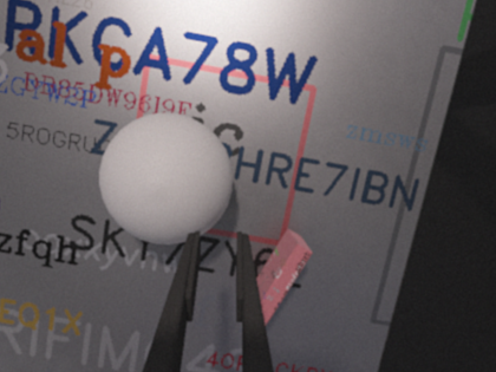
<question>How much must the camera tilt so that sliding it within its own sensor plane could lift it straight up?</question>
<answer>83 degrees</answer>
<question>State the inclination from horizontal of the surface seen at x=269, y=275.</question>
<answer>89 degrees</answer>
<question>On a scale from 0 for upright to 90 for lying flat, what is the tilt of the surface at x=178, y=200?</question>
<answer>68 degrees</answer>
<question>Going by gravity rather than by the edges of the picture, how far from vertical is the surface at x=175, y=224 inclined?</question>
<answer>53 degrees</answer>
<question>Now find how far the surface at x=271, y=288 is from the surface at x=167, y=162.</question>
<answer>3 in</answer>
